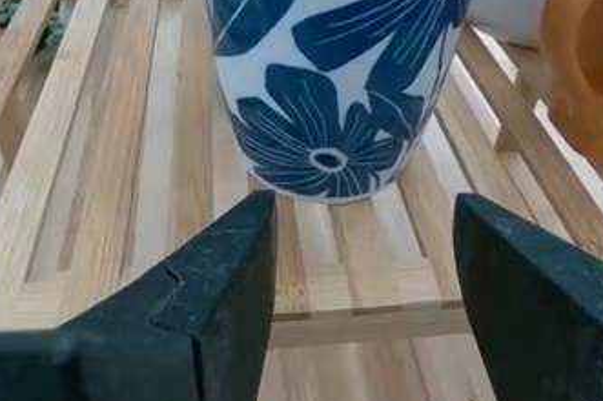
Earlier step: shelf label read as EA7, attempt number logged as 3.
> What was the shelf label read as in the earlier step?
EA7
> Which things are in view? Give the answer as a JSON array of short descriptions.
["white container with blue floral pattern", "slatted wooden shelf", "two dark gripper fingers", "orange rounded object", "white object partly in view", "green leaves"]
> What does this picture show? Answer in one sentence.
A gripper's two dark fingers point toward a white cup-like container with a blue floral pattern, standing on a slatted wooden shelf.
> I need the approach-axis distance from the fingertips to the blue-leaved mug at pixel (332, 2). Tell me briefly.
4.8 centimeters along the approach axis.
